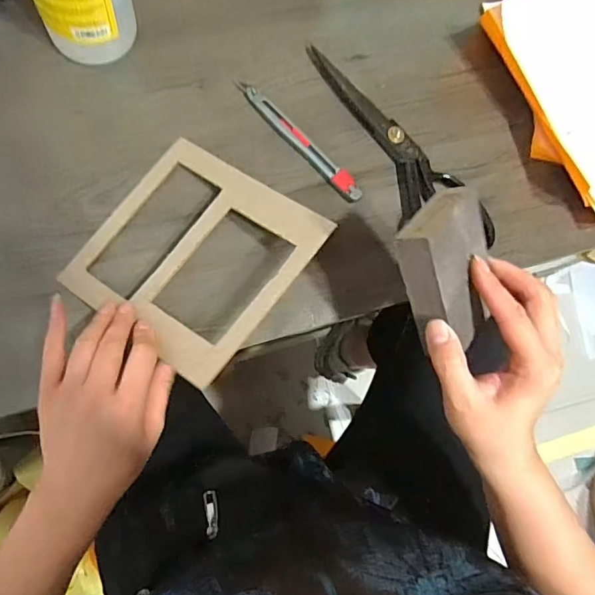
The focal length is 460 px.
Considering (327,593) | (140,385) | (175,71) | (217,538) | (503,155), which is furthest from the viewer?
(503,155)

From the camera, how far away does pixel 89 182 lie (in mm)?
407

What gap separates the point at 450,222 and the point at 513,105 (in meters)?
0.262

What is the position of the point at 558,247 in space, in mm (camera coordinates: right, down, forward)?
(242, -44, 462)

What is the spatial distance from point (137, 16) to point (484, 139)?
0.348 metres

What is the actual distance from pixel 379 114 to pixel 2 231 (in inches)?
13.79

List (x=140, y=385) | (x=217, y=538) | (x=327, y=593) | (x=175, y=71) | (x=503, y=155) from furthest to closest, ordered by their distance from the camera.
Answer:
1. (x=503, y=155)
2. (x=175, y=71)
3. (x=217, y=538)
4. (x=140, y=385)
5. (x=327, y=593)

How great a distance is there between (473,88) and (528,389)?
12.72 inches

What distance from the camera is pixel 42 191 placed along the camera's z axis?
0.396m

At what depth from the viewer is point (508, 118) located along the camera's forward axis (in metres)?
0.495

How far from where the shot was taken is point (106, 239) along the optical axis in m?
0.393

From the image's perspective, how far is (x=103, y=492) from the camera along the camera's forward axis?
30.3 cm

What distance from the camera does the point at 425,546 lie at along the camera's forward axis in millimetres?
287

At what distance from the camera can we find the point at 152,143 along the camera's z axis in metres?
0.423

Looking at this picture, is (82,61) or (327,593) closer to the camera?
(327,593)

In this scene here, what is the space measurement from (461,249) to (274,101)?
0.782ft

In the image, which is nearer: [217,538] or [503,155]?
[217,538]

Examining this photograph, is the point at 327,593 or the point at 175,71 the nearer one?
the point at 327,593

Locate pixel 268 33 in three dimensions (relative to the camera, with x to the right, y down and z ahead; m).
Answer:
(-0.030, -0.246, 0.462)

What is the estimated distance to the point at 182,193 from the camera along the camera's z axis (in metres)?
0.417

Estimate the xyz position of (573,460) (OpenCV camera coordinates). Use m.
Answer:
(0.693, 0.417, 1.197)

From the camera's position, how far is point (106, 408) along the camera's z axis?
0.288 meters

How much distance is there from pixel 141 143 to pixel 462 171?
301 mm
